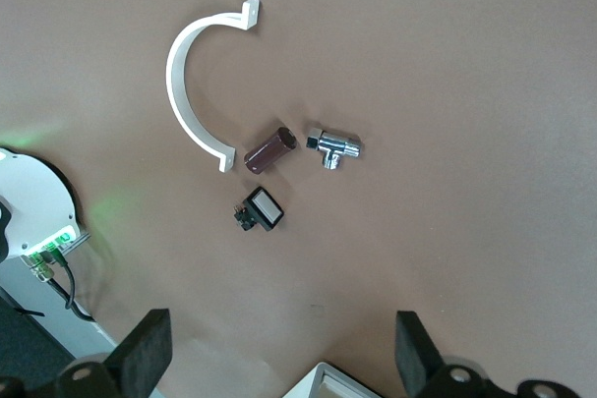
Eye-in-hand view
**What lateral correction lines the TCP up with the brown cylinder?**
1.9 centimetres to the left

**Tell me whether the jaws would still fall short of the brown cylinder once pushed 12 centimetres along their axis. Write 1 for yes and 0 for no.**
1

